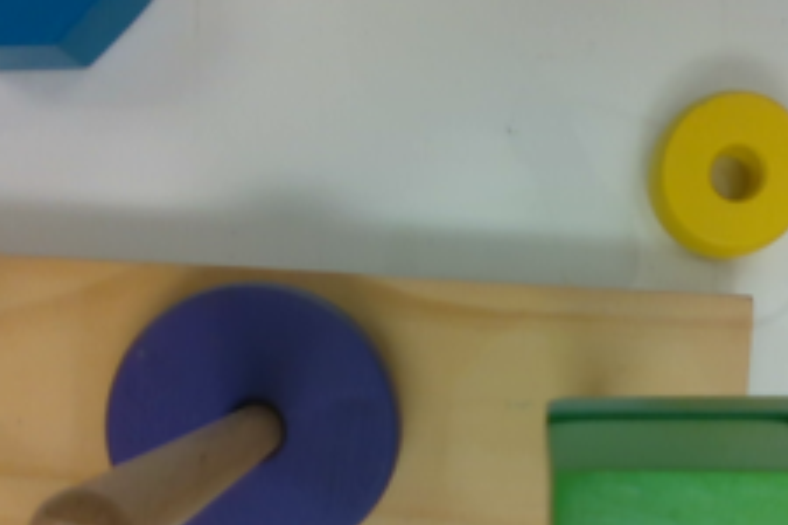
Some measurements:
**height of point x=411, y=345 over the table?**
Around 2.1 cm.

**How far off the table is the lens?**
Around 32.4 cm.

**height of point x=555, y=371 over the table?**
Around 2.0 cm.

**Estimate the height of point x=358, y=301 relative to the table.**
Around 2.1 cm.

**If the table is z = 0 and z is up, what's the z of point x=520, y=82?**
Around 0.0 cm.

